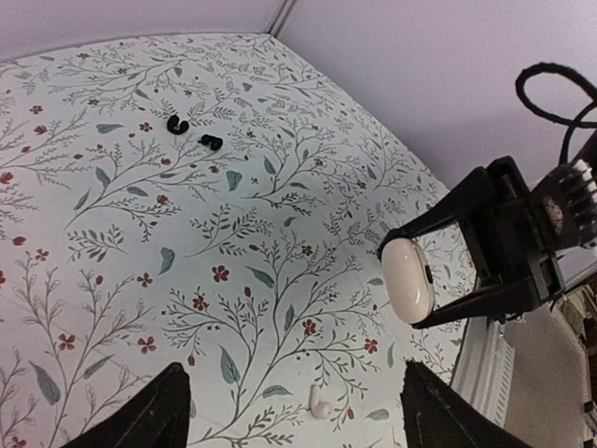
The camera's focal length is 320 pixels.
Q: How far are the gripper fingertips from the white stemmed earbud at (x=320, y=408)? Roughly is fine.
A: 0.18 meters
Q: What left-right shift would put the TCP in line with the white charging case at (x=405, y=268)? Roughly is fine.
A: right by 0.06 meters
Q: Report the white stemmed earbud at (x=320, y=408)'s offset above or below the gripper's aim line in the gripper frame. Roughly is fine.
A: down by 0.16 meters
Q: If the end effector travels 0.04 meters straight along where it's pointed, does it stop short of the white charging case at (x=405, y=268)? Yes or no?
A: yes
